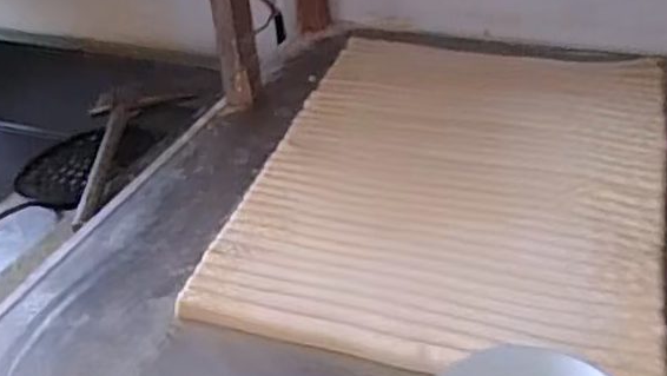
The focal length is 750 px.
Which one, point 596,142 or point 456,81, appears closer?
point 596,142

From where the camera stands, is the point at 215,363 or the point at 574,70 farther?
the point at 574,70

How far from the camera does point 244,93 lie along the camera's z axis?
3.416ft

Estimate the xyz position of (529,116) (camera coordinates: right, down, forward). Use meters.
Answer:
(0.246, -0.090, 0.930)

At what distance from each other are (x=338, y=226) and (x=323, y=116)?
0.761 feet

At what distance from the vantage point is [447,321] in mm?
643

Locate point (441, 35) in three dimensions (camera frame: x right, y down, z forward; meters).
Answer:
(0.178, -0.251, 1.229)

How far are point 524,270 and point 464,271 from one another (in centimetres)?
5.6

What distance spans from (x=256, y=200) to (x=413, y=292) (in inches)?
8.60

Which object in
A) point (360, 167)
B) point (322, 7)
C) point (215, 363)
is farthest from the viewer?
point (322, 7)

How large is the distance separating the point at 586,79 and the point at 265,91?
0.452 meters

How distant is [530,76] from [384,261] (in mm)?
426

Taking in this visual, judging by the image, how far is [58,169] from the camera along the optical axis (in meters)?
1.200

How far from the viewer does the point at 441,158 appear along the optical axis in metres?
0.868

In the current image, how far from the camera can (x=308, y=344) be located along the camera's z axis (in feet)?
2.111

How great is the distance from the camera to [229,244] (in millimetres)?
744

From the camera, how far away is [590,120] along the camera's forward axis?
0.903 metres

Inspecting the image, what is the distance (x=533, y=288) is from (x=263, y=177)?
0.331 metres

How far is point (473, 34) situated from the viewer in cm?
120.1

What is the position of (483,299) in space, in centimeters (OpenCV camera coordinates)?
(13.5, 10.0, 66.7)

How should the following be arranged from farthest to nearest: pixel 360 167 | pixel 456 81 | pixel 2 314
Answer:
pixel 456 81, pixel 360 167, pixel 2 314

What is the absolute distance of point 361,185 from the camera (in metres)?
0.834

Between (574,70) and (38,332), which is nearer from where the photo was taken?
(38,332)
